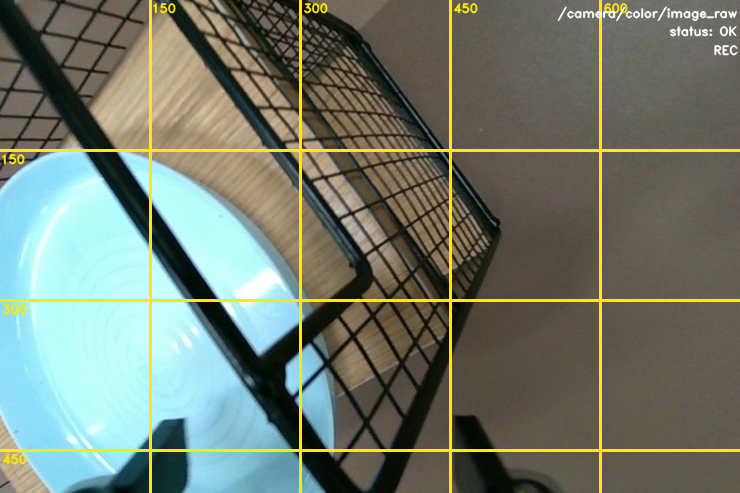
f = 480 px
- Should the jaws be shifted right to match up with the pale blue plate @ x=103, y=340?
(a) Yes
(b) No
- b
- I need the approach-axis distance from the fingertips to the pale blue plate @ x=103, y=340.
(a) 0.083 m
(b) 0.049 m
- b
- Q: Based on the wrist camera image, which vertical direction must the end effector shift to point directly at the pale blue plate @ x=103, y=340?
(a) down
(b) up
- b
